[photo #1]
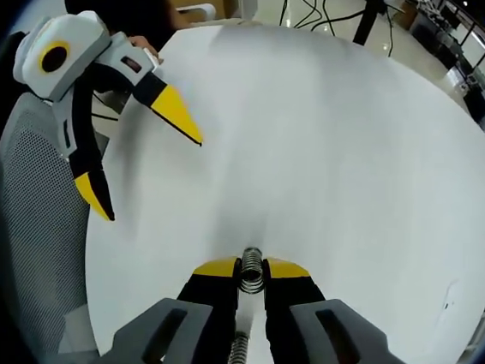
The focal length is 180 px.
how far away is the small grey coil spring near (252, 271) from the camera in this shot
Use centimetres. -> about 10.0 cm
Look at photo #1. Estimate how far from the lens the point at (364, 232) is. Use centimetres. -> about 15.2 cm
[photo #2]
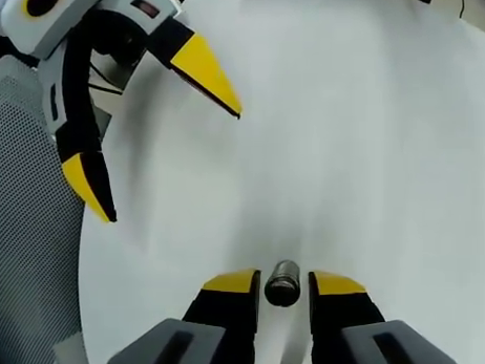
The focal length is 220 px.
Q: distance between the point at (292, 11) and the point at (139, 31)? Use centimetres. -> about 19.5 cm
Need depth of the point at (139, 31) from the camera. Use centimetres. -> about 9.6 cm
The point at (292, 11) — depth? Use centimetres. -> about 20.1 cm
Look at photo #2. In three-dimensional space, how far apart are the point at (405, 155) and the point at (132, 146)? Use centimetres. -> about 23.8 cm
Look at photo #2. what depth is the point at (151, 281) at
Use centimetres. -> about 15.7 cm
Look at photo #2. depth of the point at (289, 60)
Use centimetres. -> about 18.1 cm
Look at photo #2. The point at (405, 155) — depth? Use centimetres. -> about 13.7 cm
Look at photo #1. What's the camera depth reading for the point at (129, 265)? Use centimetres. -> about 16.0 cm
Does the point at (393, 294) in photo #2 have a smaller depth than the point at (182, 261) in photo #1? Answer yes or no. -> yes
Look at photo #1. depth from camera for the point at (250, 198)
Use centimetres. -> about 17.1 cm
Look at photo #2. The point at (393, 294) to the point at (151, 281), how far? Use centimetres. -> about 18.4 cm
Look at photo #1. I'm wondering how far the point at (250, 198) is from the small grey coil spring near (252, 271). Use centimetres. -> about 8.0 cm
